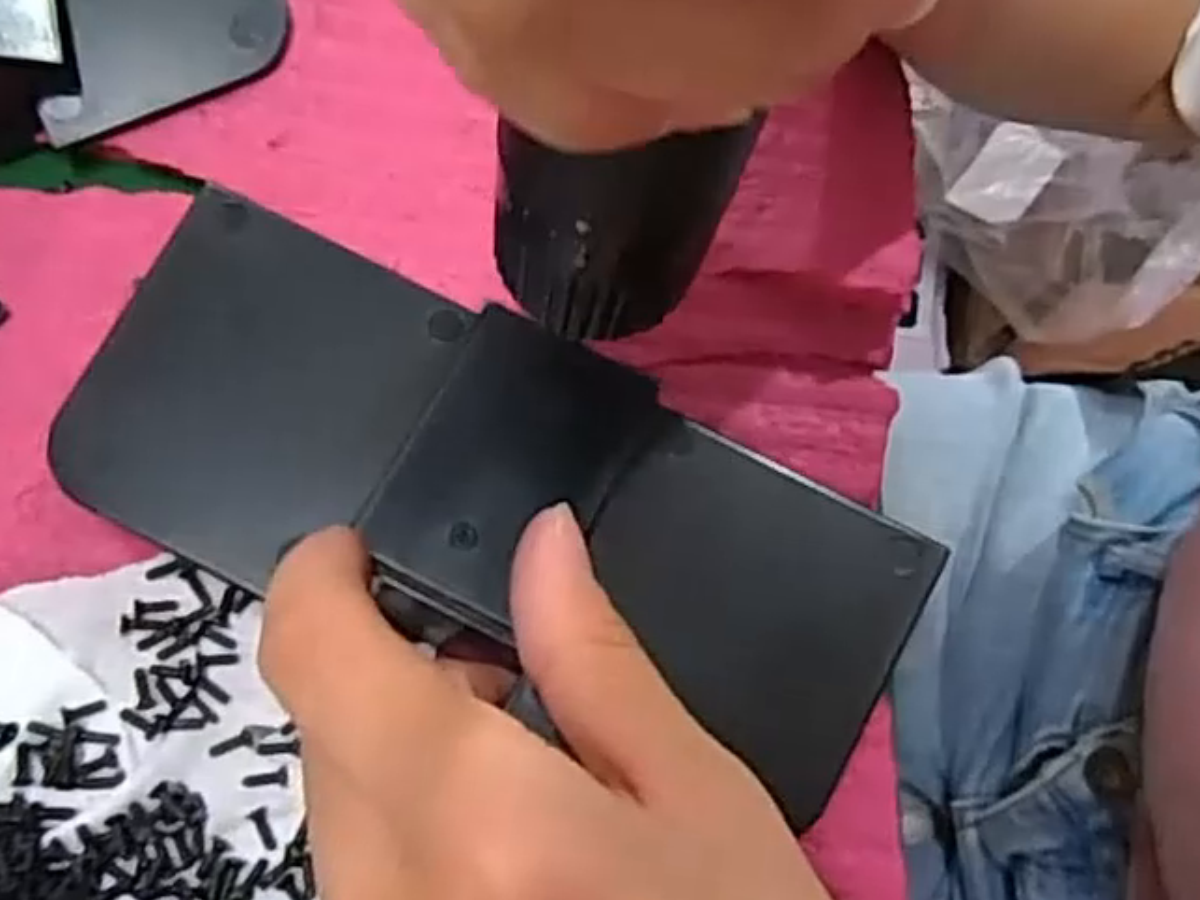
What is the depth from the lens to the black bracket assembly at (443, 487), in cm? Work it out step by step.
Edge pixels: (108, 331), (891, 676)
True size across the view ≈ 16.0 cm
Size in pixels = sqrt((891 - 108)^2 + (676 - 331)^2) = 856 px
Focal length ≈ 1210 px
Depth = focal length * true size / size in pixels = 1210 * 16.0 / 856 = 22.6 cm
